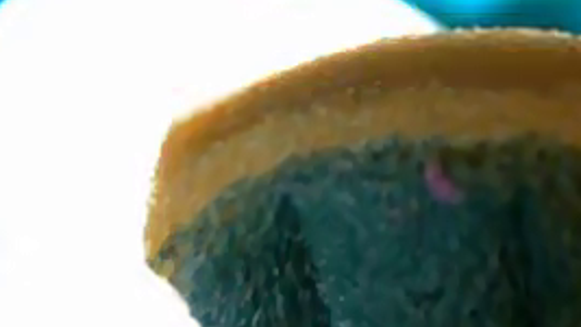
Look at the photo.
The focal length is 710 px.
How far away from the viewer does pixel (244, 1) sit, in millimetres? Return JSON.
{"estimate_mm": 175}
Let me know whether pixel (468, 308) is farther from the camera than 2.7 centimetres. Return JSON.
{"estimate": true}
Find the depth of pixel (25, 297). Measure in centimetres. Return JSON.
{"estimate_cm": 22.8}
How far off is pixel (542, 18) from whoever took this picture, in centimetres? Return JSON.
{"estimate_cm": 14.7}
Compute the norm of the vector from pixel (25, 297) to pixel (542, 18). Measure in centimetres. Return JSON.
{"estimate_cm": 16.9}
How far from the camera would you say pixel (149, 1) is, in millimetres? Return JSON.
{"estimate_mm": 187}
